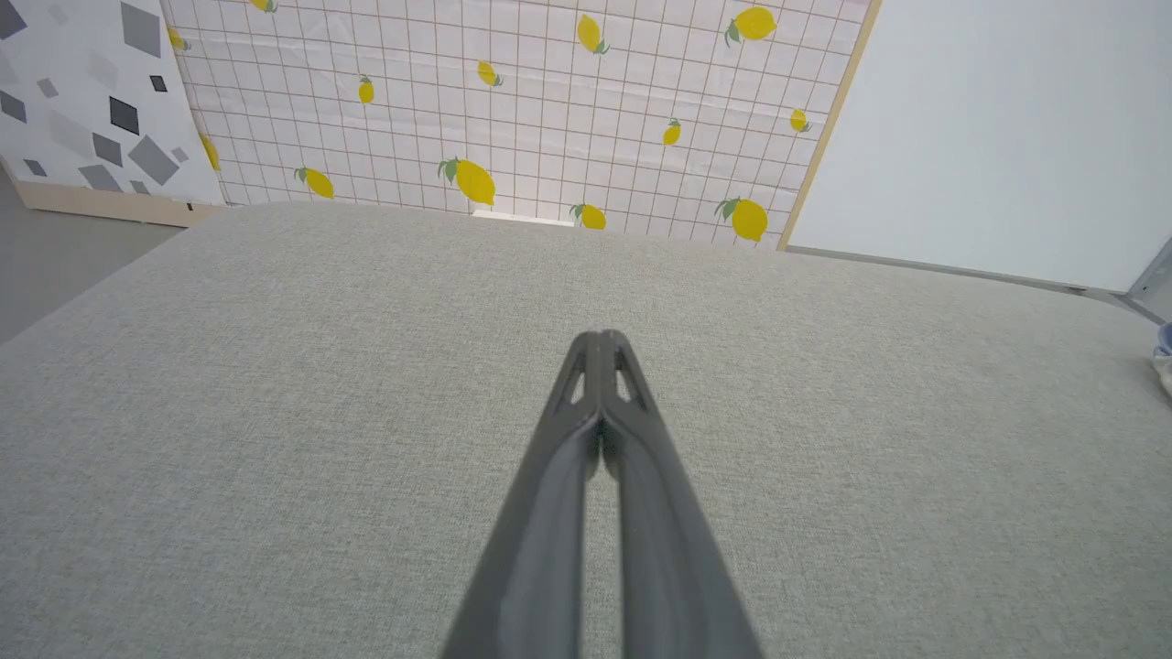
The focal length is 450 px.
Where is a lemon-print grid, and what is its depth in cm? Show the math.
Location: (559, 131)
Edges: (200, 123), (822, 123)
Span in the image = 822 - 200 = 622 px
True span ~ 125.5 cm
Distance = focal length * true span / span in the image = 450 * 125.5 / 622 = 90.8 cm
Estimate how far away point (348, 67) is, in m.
0.82
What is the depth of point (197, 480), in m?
0.20
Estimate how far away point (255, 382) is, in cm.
24.2
